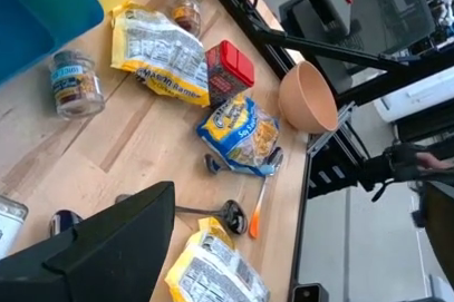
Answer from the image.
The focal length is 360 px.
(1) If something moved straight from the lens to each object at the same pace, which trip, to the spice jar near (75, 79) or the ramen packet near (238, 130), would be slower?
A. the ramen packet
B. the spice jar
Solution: A
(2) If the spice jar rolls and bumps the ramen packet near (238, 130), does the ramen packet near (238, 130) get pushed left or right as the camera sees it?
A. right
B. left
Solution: A
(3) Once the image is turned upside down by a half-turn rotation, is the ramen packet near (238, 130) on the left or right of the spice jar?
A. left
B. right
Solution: A
